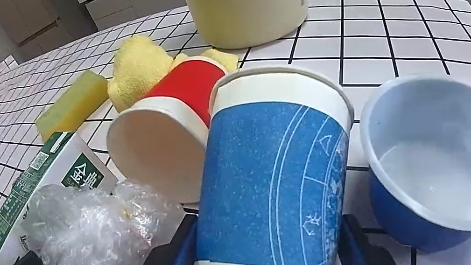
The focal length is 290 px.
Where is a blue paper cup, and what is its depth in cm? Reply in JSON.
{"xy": [276, 156], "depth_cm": 8.5}
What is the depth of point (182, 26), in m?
0.348
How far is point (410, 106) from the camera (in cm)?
12.9
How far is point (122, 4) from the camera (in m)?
1.531
